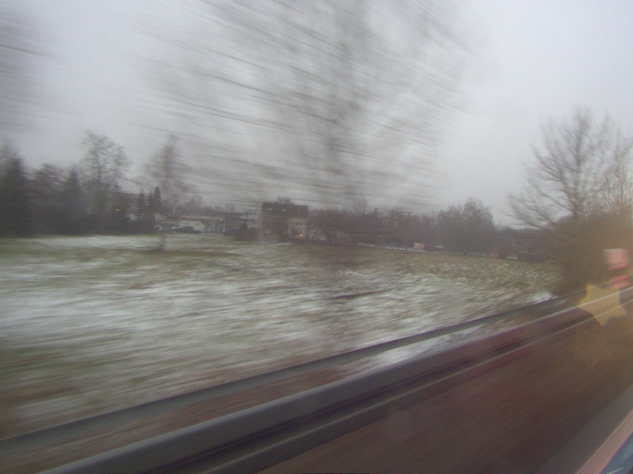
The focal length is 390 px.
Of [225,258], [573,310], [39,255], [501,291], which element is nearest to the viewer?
[225,258]

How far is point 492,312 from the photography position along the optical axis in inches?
736

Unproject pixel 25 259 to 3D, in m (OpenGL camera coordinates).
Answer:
(-20.30, -1.50, -28.52)

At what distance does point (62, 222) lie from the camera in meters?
60.5

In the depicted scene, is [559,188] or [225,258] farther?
[559,188]

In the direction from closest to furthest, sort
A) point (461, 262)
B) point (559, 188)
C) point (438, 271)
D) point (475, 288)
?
1. point (559, 188)
2. point (475, 288)
3. point (438, 271)
4. point (461, 262)

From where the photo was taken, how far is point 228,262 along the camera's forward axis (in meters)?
8.41

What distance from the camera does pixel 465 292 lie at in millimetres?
24851

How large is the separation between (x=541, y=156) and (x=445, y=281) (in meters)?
15.1

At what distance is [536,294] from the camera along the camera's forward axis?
2544 cm

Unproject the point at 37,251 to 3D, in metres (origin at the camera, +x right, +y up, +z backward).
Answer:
(-23.30, -1.18, -34.10)

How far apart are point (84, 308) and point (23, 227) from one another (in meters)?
45.4

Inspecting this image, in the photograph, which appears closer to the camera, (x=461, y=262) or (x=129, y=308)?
(x=129, y=308)

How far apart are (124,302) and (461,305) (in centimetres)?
1544

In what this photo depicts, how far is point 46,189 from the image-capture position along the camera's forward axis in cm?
1034

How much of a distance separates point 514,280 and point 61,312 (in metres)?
34.3

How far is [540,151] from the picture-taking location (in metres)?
18.1

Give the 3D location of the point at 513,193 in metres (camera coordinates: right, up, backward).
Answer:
(10.60, 2.24, -20.54)

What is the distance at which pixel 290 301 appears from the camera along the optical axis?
18655 millimetres

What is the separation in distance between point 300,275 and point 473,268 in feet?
149

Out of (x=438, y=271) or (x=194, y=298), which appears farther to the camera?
(x=438, y=271)

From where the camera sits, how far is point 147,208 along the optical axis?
714cm

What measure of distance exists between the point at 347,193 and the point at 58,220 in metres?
65.9
